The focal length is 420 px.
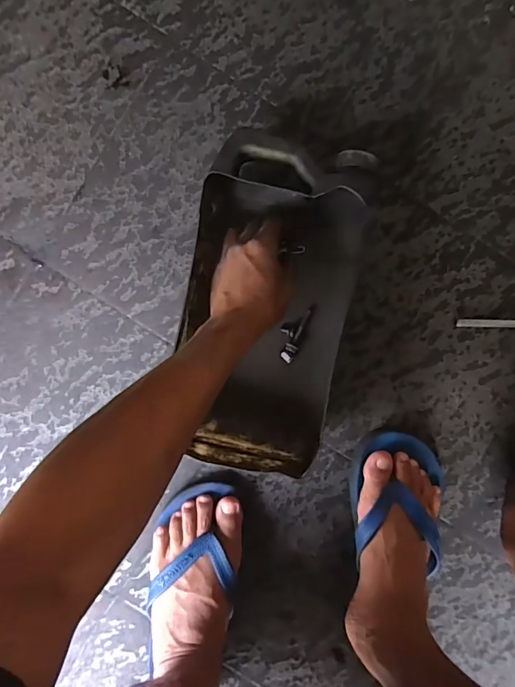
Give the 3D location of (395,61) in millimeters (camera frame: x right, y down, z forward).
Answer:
(159, -326, 485)

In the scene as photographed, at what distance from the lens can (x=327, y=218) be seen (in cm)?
47.2

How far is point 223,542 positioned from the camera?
1.556 ft

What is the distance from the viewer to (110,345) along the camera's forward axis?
50.3cm

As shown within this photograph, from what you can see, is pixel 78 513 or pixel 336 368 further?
pixel 336 368

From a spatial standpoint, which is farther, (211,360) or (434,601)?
(434,601)

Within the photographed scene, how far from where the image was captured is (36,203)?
0.496 m

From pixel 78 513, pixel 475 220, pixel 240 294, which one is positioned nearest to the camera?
pixel 78 513

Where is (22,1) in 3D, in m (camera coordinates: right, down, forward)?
(-0.271, -0.394, 0.484)

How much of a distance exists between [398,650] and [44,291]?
53.3 centimetres

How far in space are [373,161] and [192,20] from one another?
0.280m

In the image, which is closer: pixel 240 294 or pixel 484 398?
pixel 240 294

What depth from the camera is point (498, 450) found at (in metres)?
0.497

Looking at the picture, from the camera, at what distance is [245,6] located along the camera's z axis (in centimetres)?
48.4

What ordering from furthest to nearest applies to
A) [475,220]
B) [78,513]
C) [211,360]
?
[475,220]
[211,360]
[78,513]

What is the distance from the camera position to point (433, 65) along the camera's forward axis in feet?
1.596

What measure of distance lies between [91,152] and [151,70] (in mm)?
118

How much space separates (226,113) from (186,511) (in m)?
0.462

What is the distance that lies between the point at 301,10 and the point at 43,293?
445 millimetres

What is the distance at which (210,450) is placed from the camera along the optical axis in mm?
428

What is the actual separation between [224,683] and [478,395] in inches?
18.46

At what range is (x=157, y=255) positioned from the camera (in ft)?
1.635

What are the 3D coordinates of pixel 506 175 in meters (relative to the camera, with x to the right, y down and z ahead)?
(0.290, -0.196, 0.490)
